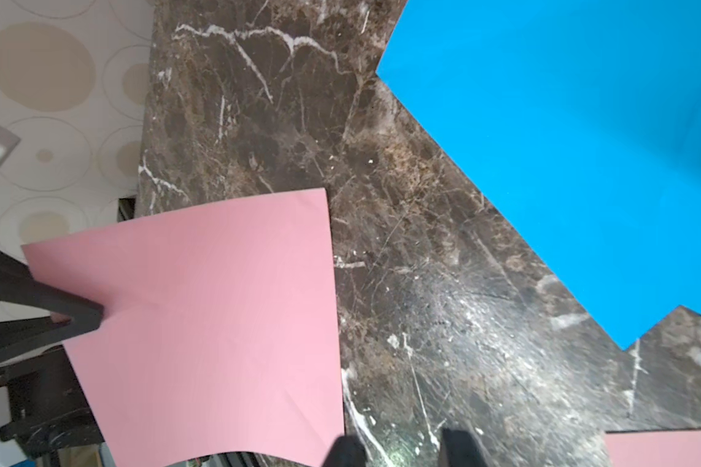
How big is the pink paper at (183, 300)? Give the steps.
True size ~ 15.8 cm
Edges: (174, 211), (200, 455)
Size in the image = sqrt((200 - 174)**2 + (455 - 211)**2) = 245 px
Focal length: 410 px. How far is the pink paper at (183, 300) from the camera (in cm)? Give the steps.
Distance from the camera = focal length * true size / size in the image = 410 * 15.8 / 245 = 26.4 cm
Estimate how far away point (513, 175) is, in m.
0.192
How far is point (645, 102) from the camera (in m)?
0.154
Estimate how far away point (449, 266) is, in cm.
22.0
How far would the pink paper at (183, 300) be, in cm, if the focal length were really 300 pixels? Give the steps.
Distance from the camera = focal length * true size / size in the image = 300 * 15.8 / 245 = 19.3 cm
